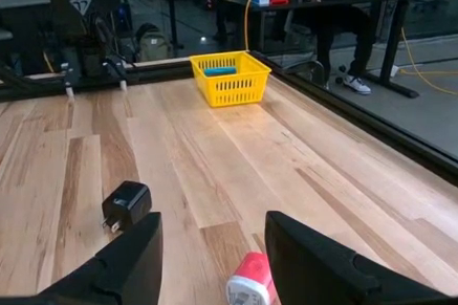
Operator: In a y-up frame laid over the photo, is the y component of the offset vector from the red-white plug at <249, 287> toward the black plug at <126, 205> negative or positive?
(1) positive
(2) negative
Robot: (1)
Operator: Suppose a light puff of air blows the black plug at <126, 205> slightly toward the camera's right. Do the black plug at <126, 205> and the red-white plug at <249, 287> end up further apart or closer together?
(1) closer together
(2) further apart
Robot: (1)
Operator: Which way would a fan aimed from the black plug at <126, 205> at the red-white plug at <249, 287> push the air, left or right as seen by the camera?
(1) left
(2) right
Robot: (2)
